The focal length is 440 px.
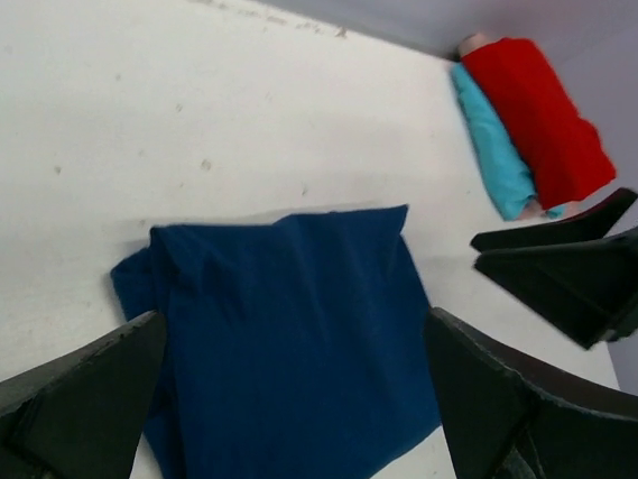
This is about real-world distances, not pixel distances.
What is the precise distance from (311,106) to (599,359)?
0.586m

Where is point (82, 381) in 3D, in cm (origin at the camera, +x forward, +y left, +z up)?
(9.3, 5.1, -3.1)

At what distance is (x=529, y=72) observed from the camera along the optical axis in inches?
21.68

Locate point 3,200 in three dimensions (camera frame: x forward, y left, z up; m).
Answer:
(0.239, 0.174, 0.022)

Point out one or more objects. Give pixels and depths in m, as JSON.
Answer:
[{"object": "navy shirt", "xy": [289, 341], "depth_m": 0.306}]

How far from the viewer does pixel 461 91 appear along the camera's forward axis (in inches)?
22.43

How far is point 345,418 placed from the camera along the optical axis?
1.025 feet

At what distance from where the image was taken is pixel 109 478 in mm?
104

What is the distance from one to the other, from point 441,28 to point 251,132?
0.329 metres

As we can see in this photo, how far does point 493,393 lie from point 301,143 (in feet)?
1.051

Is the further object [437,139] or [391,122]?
[437,139]

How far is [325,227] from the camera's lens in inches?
13.73

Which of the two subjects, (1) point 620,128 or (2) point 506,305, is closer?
(2) point 506,305

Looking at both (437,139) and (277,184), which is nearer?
(277,184)

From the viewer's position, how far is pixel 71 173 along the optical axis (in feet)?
0.864

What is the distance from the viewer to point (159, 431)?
249 mm

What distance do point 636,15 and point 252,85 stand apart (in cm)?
59.5

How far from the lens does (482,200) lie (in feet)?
1.818
